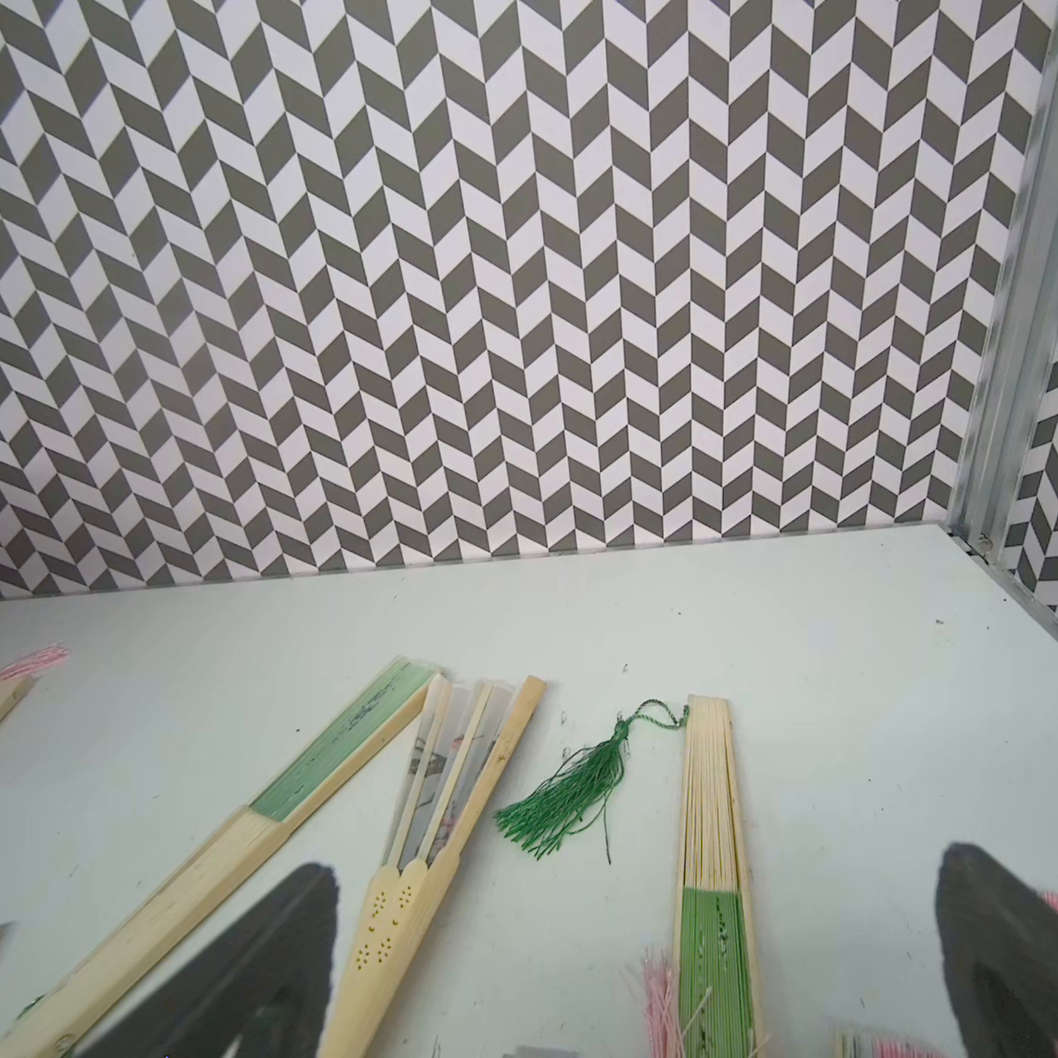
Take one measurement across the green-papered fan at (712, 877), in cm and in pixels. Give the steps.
True size ≈ 2.9 cm
Opposite edges: (679, 880), (747, 875)
Size in pixels = √((747 - 679)² + (880 - 875)²) = 68 px
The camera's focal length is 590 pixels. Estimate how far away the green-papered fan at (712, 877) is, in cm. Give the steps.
Depth = focal length · true size / size in pixels = 590 · 2.9 / 68 = 25.2 cm
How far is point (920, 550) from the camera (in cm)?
48.1
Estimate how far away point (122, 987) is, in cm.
23.1
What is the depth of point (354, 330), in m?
0.43
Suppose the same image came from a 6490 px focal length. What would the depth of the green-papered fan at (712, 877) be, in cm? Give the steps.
Depth = focal length · true size / size in pixels = 6490 · 2.9 / 68 = 276.8 cm
